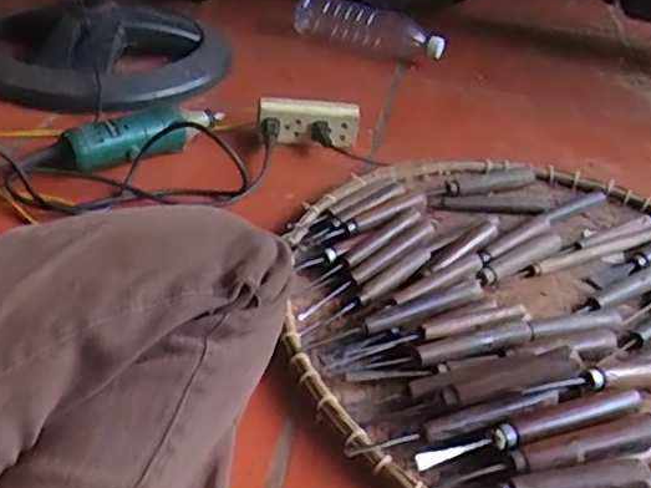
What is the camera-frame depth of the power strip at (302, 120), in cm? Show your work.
Opposite edges: (256, 119), (359, 126)
Physical size parallel to the image plane ≈ 13.1 cm
Size in pixels = √((359 - 256)² + (126 - 119)²) = 103 px
Focal length ≈ 700 px
Depth = focal length × physical size / size in pixels = 700 × 13.1 / 103 = 89.0 cm
